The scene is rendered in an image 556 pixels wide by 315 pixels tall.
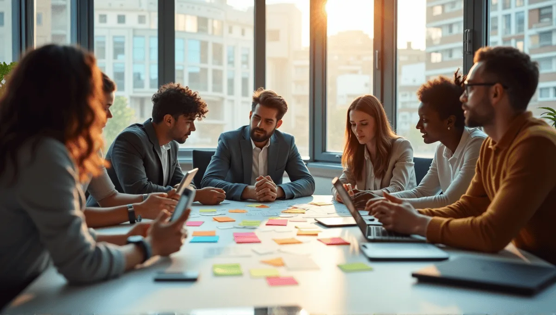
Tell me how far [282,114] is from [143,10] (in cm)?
211

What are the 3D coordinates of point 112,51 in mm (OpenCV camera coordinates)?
(-1648, -1053, 4746)

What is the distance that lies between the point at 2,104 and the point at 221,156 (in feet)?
7.14

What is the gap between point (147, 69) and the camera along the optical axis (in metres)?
4.72

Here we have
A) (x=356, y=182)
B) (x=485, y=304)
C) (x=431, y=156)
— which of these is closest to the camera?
(x=485, y=304)

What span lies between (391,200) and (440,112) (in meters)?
0.81

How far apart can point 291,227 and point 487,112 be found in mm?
865

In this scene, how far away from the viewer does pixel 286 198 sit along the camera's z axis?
2.92 metres

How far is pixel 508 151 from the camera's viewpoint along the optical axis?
1.57 meters

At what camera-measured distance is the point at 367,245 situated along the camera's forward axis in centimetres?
158

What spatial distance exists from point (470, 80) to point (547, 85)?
1.88 meters

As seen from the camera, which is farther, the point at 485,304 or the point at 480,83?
the point at 480,83

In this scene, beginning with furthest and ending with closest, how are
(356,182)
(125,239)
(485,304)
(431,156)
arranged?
(431,156)
(356,182)
(125,239)
(485,304)

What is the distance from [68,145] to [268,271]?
0.63 m

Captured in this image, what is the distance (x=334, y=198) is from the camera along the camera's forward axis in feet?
9.53

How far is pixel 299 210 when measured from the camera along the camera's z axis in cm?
245

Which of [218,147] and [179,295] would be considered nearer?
[179,295]

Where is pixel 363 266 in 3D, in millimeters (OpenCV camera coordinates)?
(243, 312, 1364)

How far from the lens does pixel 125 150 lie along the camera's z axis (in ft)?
9.57

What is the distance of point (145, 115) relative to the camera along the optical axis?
4.78m

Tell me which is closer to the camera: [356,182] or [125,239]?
[125,239]

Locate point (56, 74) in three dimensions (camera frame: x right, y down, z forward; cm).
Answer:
(-55, -21, 119)

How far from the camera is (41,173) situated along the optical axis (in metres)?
1.09
